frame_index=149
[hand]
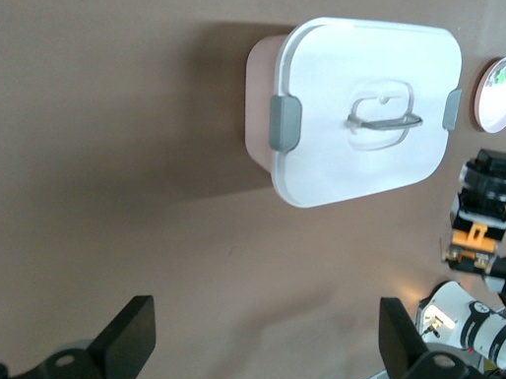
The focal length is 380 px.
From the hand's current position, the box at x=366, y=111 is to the right.
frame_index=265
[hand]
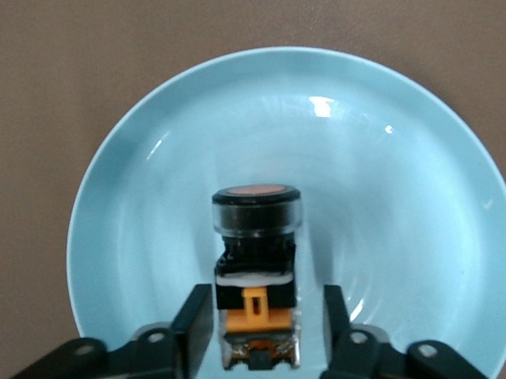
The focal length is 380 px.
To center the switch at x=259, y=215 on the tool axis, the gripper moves 1mm to the left and 50mm up.
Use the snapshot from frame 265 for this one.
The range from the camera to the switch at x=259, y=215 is 138mm.
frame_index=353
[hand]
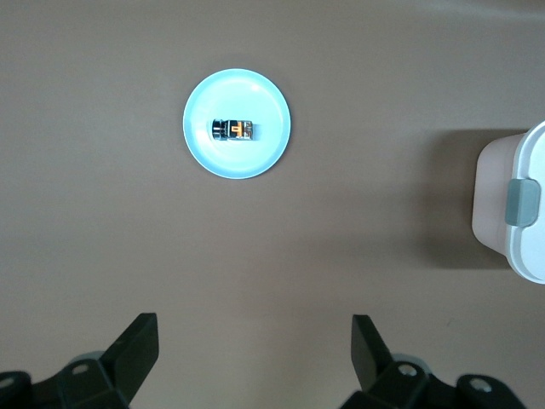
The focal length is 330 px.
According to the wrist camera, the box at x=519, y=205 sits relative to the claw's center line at 40mm up.
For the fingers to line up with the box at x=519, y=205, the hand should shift 343mm to the right.
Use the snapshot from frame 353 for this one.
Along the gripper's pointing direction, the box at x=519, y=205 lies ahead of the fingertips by 287mm.
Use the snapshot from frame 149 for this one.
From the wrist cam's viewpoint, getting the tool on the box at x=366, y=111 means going up.
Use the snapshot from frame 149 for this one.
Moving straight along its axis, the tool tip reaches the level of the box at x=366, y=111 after 356mm.
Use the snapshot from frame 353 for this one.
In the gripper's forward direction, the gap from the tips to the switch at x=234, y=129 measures 403mm.
